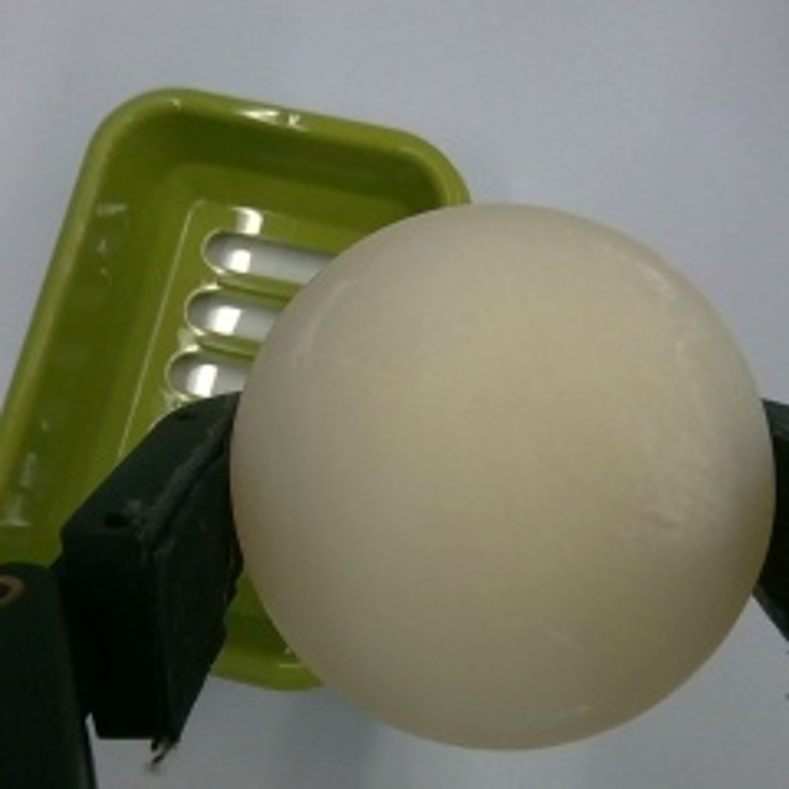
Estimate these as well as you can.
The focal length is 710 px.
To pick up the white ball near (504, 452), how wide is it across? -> 6.1 cm
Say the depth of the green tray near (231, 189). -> 19.2 cm
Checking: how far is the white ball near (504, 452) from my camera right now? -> 7.6 cm
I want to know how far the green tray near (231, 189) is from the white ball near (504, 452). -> 14.5 cm
